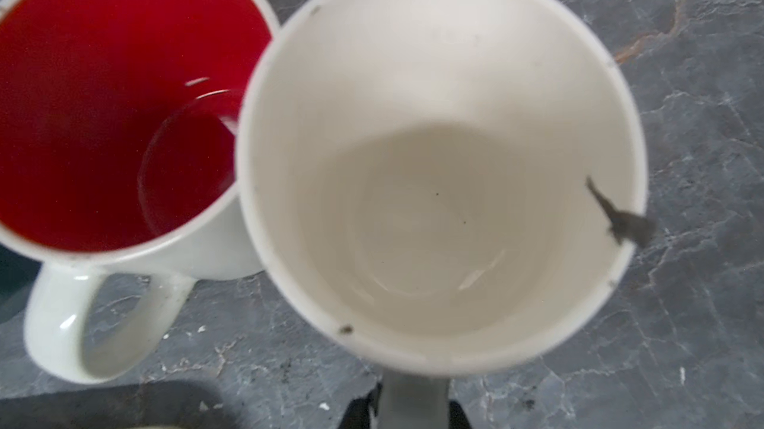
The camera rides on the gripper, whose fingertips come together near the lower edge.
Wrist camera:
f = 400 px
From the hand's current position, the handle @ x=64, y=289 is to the left.
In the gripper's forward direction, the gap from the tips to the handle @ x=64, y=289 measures 1.9 centimeters.
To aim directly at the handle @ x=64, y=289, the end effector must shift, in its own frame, up.
